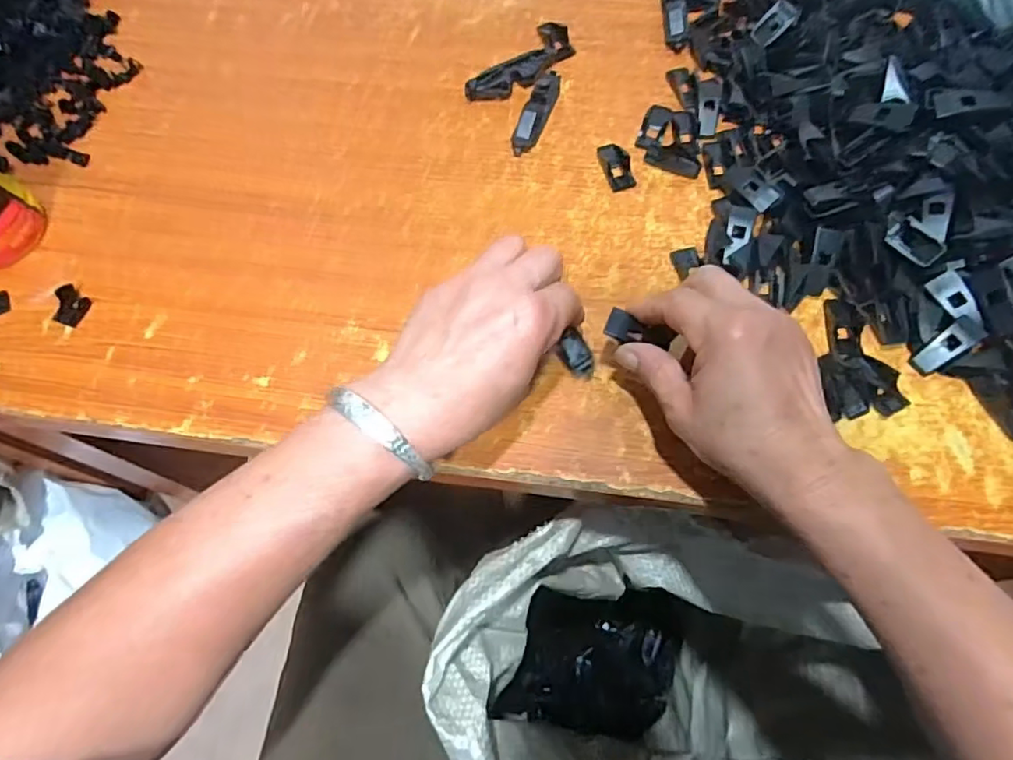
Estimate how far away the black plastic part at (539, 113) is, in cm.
45.5
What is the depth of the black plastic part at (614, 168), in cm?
43.8
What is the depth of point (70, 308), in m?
0.40
